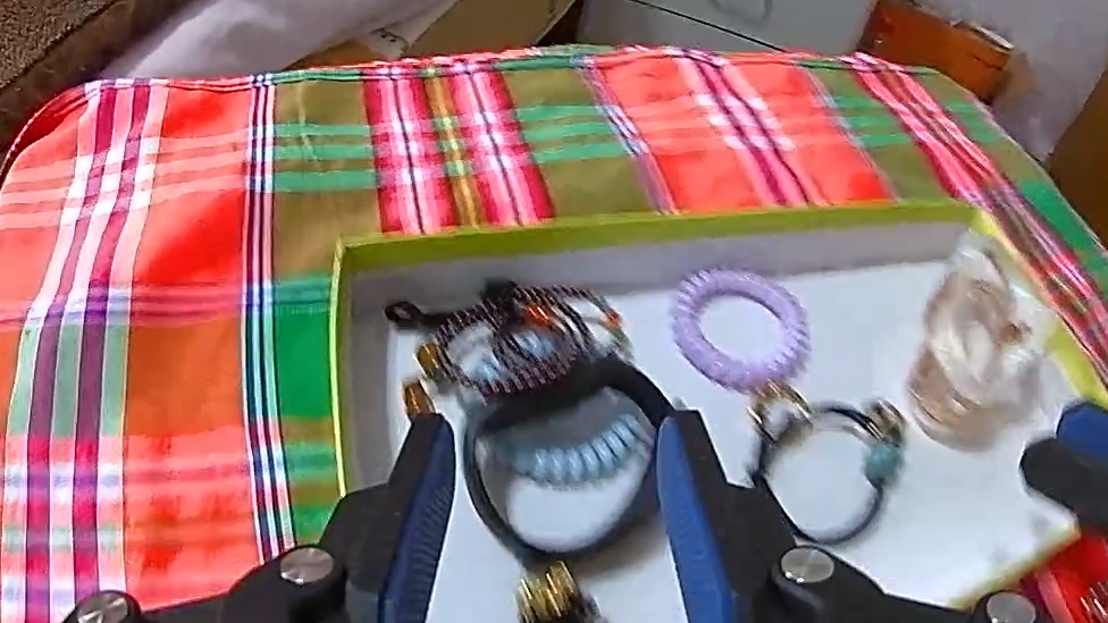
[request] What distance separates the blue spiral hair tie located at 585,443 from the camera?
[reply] Approx. 20.0 centimetres.
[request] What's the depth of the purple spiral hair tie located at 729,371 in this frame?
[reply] Approx. 22.9 centimetres.
